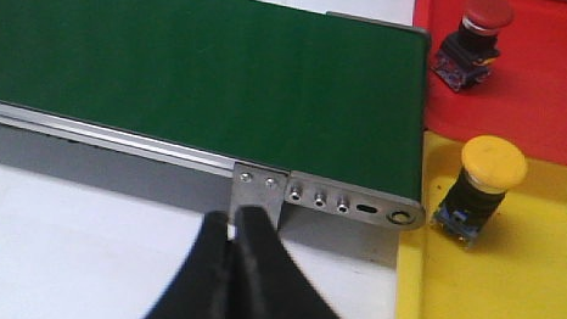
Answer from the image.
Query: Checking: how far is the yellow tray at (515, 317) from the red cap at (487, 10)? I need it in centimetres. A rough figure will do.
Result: Somewhere around 21cm.
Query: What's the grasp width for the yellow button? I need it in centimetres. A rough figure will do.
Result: About 3cm across.
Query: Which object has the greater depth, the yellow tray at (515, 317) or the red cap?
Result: My answer is the red cap.
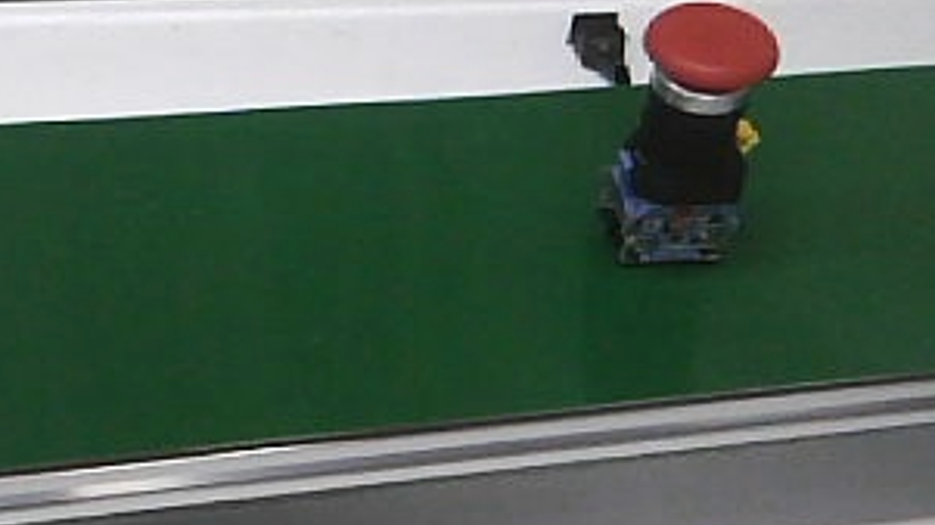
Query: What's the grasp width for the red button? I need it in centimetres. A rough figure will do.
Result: About 4cm across.
